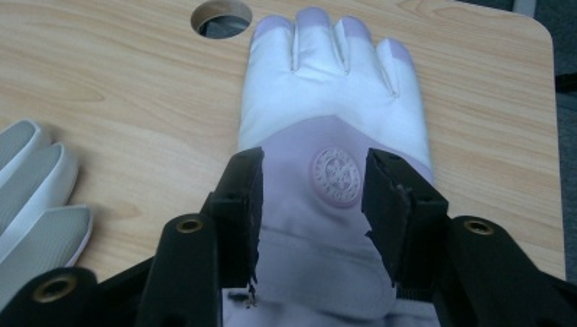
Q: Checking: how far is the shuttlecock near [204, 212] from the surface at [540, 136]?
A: I can't see the shuttlecock here.
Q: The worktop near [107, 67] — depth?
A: 22.9 cm.
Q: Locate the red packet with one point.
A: This image doesn't seem to have a red packet in it.
